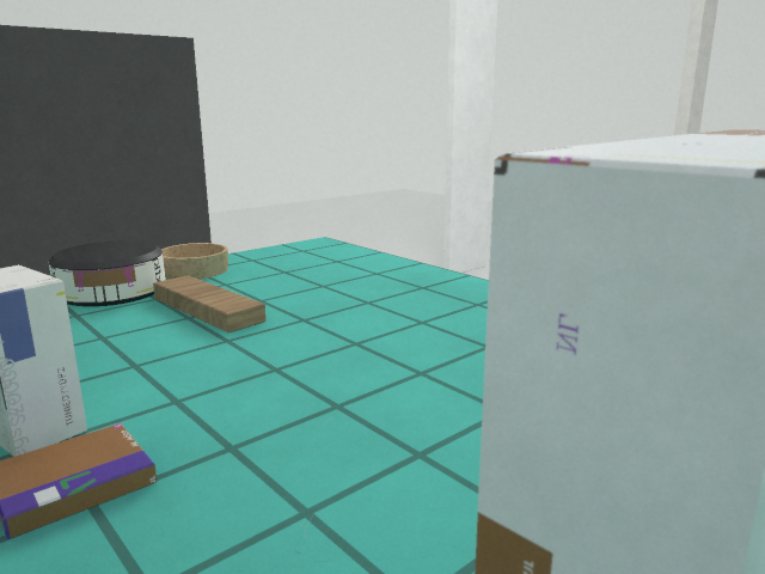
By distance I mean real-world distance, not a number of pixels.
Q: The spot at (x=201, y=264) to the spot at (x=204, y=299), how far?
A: roughly 4.3 inches
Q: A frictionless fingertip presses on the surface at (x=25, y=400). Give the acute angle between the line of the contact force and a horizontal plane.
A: roughly 0°
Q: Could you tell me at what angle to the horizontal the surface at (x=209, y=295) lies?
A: roughly 0°
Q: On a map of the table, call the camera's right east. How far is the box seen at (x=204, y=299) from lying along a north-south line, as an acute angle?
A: roughly 45°
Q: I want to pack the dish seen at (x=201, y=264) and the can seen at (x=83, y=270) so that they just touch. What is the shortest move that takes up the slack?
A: roughly 0.3 inches
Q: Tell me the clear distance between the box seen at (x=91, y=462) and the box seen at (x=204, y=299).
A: roughly 5.4 inches
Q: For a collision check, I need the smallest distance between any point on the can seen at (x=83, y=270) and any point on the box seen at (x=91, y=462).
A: roughly 8.4 inches
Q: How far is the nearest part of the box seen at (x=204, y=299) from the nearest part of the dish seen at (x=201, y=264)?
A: roughly 1.4 inches
